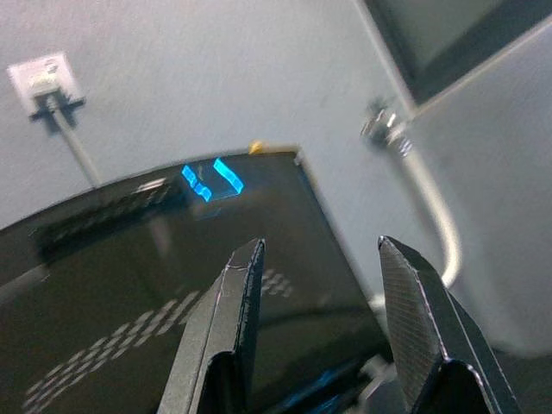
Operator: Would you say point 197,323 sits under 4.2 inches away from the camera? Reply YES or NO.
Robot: YES.
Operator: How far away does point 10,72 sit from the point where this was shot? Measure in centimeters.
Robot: Roughly 49.4 centimeters.
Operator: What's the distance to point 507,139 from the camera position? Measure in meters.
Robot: Roughly 0.556 meters.
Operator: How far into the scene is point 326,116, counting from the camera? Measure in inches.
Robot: Roughly 25.6 inches.
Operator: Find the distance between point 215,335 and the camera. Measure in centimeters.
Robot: Roughly 7.1 centimeters.
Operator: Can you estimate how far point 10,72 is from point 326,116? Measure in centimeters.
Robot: Roughly 49.7 centimeters.
